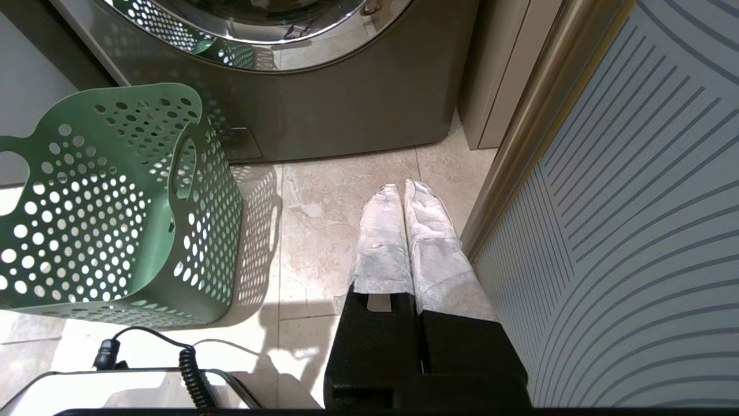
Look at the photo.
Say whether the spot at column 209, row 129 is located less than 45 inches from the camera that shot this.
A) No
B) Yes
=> B
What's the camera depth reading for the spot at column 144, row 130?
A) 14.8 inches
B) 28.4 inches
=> B
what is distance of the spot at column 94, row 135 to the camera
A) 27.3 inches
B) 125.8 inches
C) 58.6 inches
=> A
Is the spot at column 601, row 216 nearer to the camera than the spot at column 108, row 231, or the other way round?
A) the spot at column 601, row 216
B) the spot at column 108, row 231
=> A
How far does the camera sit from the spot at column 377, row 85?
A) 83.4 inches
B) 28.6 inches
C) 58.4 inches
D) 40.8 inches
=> B
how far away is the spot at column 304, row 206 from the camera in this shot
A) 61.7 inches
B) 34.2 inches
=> B
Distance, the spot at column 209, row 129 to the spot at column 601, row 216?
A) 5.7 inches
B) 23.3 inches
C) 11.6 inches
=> B
